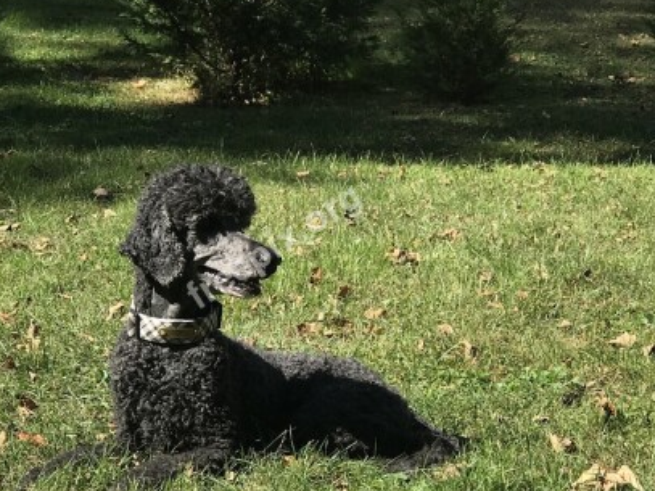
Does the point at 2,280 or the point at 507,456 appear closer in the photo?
the point at 507,456

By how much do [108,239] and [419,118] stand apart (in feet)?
19.9

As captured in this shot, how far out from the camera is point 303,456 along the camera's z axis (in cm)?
467

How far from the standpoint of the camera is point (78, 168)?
10.3 metres

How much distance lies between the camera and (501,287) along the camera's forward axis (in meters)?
7.26

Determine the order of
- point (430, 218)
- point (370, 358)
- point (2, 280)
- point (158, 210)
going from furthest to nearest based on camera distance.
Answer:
point (430, 218) → point (2, 280) → point (370, 358) → point (158, 210)

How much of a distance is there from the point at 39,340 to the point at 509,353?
8.05 feet

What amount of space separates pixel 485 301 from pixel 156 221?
3280mm

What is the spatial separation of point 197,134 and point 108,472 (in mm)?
7812

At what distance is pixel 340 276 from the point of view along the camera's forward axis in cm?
749

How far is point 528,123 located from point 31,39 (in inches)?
277

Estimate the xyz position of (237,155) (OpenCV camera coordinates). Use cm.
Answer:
(-83, -82, 1107)

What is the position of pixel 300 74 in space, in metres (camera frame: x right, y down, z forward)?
(-0.33, -2.04, 14.49)

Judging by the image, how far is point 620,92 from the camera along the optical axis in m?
15.0

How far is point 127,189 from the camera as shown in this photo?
972 centimetres

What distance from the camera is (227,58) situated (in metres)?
13.8

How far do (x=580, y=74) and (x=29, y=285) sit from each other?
10266 mm

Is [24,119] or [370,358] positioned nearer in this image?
[370,358]

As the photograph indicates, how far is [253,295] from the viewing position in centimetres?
410

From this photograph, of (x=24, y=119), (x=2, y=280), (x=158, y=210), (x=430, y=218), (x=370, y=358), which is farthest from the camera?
(x=24, y=119)

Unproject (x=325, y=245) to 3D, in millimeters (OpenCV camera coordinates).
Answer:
(-11, 2, 8088)

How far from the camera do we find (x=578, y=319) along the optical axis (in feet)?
22.2
